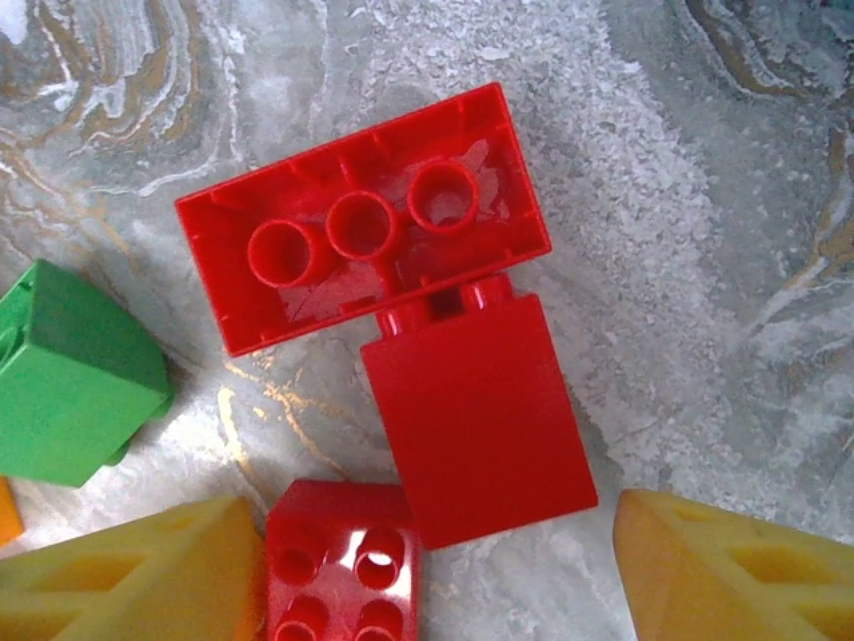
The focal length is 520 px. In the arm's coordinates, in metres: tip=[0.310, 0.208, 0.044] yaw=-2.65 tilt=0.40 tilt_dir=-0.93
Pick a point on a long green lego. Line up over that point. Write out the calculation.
Long green lego: at (84, 381)
Spot straight below the gripper: (434, 518)
Offset right in the picture ~ -0.067 m
Offset up in the picture ~ 0.025 m
Picture right, in the arm's axes = (cos(yaw), sin(yaw)) = (cos(-2.65), sin(-2.65)) = (-0.882, -0.472)
Picture up, in the arm's axes = (-sin(yaw), cos(yaw)) = (0.472, -0.882)
Move = offset right * picture right + offset up * picture up = -0.067 * (-0.882, -0.472) + 0.025 * (0.472, -0.882) = (0.071, 0.010) m
Target = tip + move = (0.310, 0.208) + (0.071, 0.010) = (0.381, 0.218) m
Distance to move = sqrt(0.071**2 + 0.010**2) = 0.072 m
Lined up to begin with (within 0.02 m)? 0.072 >= 0.02, so no
